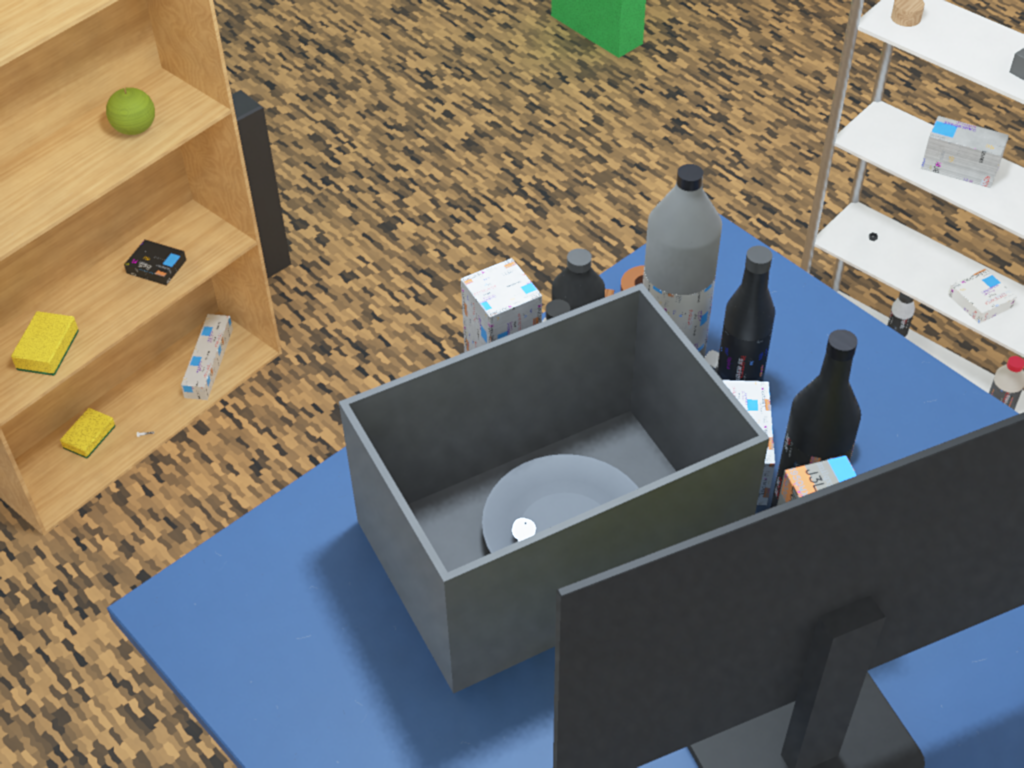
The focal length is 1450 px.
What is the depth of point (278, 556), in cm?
169.9
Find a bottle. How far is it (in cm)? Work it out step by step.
Pixel: (684, 255)
Opposite edges: (645, 254), (716, 263)
Size in the image = sqrt((716 - 645)**2 + (263 - 254)**2) = 72 px
True size ~ 8.4 cm
Distance = focal length * true size / size in the image = 1450 * 8.4 / 72 = 169.2 cm
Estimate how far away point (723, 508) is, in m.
1.58
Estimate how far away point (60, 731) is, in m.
2.42
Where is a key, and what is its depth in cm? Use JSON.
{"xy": [523, 529], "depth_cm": 168.7}
